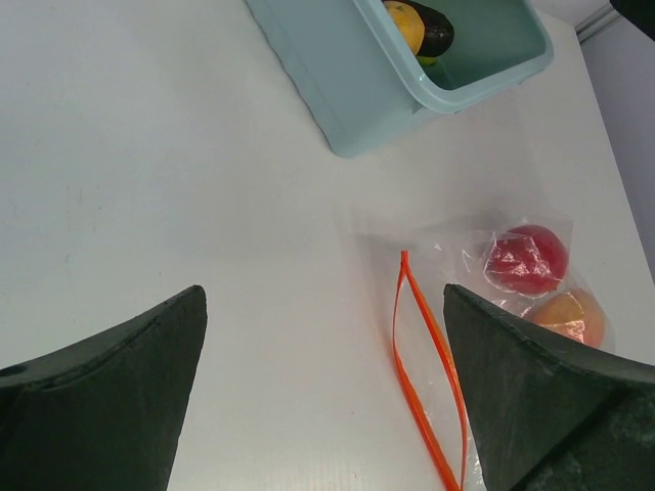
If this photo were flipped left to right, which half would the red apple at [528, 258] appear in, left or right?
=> left
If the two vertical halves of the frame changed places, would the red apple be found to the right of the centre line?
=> no
